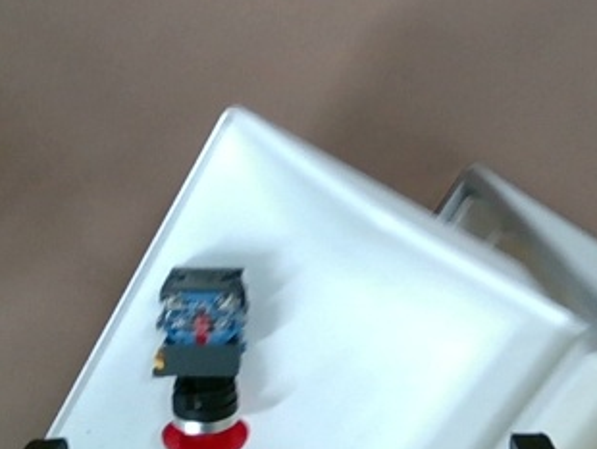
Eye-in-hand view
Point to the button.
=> x=203, y=370
